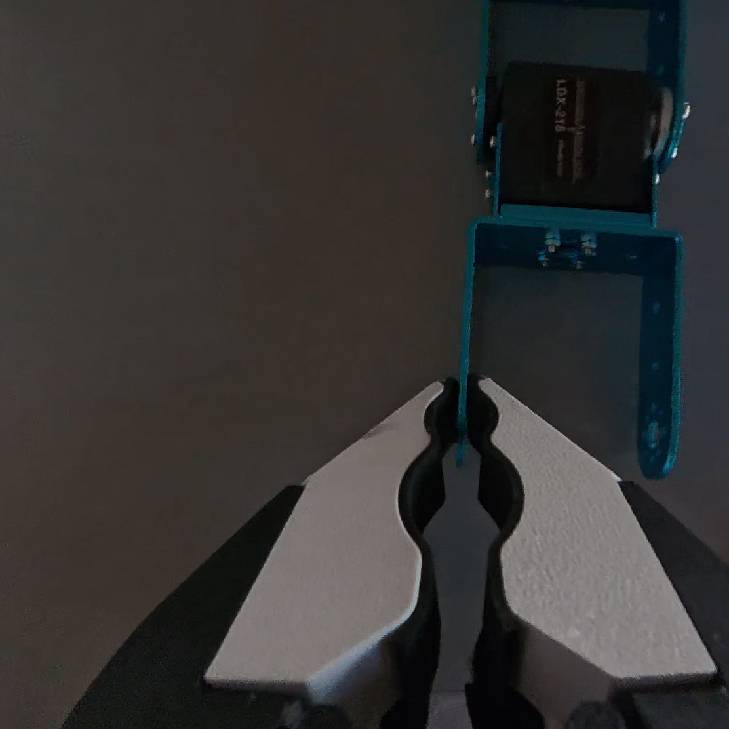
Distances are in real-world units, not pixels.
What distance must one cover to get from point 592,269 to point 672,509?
0.075m

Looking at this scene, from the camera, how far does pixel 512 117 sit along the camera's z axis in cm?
14.5

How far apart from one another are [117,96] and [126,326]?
74 mm

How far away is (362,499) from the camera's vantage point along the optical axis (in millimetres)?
92

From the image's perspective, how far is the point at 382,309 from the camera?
6.48 inches

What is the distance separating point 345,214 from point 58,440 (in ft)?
0.353

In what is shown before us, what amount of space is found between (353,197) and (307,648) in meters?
0.138

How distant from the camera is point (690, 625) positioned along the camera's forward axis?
5.9cm

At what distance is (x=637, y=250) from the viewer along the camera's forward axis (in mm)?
138

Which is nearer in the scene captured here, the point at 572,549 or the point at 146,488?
the point at 572,549

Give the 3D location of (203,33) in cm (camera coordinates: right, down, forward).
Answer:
(-4.7, -10.2, 19.4)

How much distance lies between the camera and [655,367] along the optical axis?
0.134 meters

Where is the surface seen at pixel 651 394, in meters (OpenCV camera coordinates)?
(0.081, 0.008, 0.136)

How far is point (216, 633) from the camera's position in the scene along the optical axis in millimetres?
71

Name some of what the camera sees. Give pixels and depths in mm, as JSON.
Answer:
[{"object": "blue U-bracket", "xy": [571, 246], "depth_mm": 143}]

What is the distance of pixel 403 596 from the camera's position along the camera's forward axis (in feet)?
0.234
